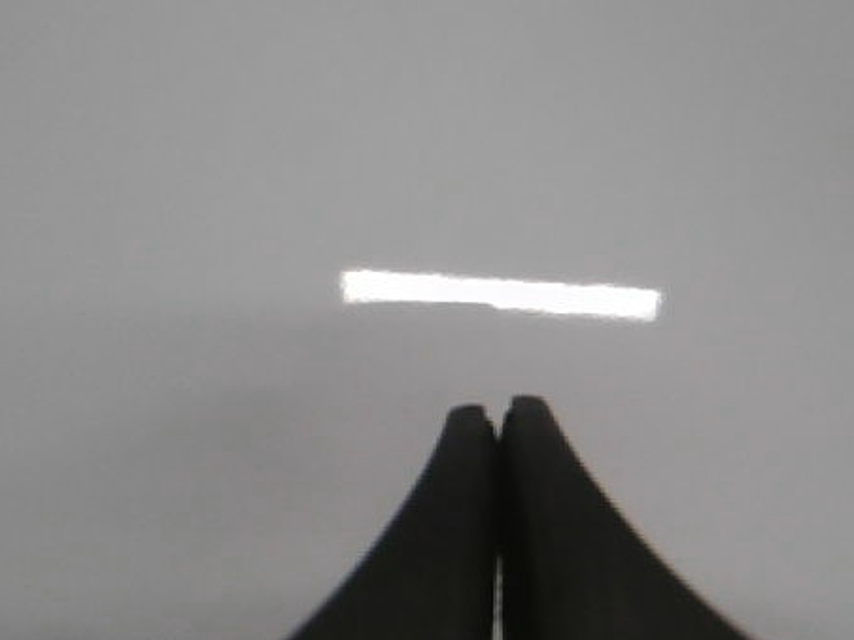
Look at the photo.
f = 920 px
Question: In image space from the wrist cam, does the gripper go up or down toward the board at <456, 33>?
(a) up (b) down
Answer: (a)

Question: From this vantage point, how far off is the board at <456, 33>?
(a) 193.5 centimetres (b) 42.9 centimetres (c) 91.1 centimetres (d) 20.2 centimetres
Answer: (d)

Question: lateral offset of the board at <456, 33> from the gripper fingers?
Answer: 0.9 centimetres to the left.

